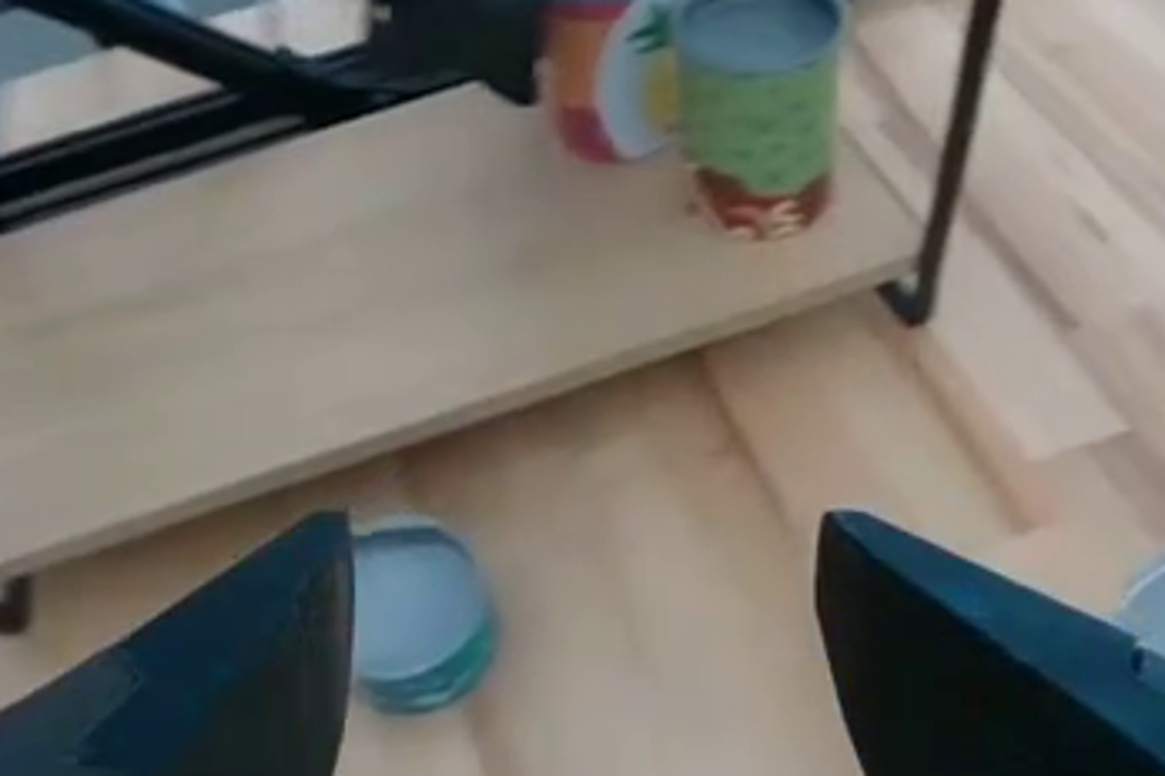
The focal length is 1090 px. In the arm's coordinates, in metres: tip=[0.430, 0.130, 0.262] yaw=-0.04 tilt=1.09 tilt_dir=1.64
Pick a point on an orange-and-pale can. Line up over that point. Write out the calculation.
Orange-and-pale can: at (604, 41)
Going straight down, the gripper lands: below the picture
Gap right in the picture ≈ 0.001 m
Gap up in the picture ≈ 0.344 m
Picture right, in the arm's axes = (cos(yaw), sin(yaw)) = (cos(-0.04), sin(-0.04)) = (0.999, -0.040)
Picture up, in the arm's axes = (-sin(yaw), cos(yaw)) = (0.040, 0.999)
Move = gap right × picture right + gap up × picture up = 0.001 × (0.999, -0.040) + 0.344 × (0.040, 0.999) = (0.015, 0.344) m
New position = tip + move = (0.430, 0.130) + (0.015, 0.344) = (0.445, 0.474) m
Distance to move = √(0.015² + 0.344²) = 0.344 m
Lined up before moving (within 0.02 m)? 0.344 ≥ 0.02, so no
